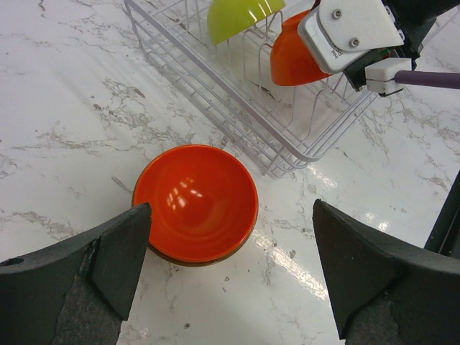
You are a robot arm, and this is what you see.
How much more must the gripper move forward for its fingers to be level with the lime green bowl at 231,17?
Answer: Around 28.6 centimetres to go.
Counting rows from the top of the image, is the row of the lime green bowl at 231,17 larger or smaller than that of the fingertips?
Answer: The row number is smaller for the lime green bowl at 231,17.
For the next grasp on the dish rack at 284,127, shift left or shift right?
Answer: Right, I think.
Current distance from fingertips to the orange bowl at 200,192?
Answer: Approximately 14.7 centimetres.
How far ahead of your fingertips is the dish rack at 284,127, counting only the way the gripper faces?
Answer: Roughly 23.0 centimetres.
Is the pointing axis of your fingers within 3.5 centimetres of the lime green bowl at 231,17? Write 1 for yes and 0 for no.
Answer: 1
